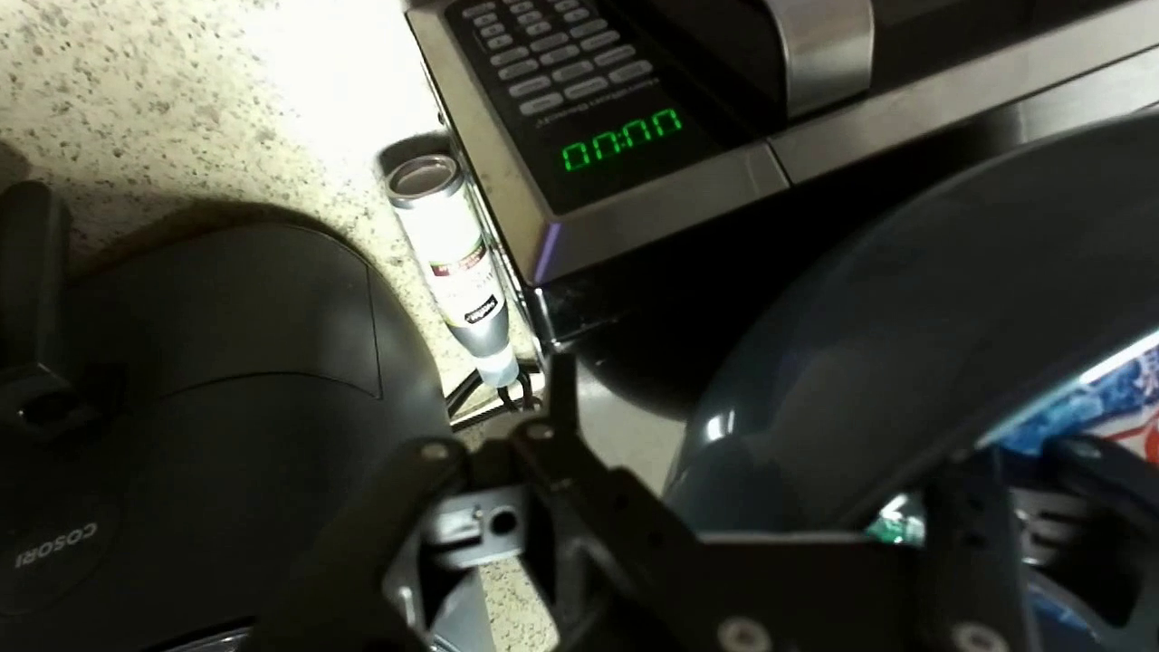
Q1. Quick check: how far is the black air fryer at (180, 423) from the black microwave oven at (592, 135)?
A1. 0.25 m.

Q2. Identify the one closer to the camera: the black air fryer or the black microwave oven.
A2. The black microwave oven.

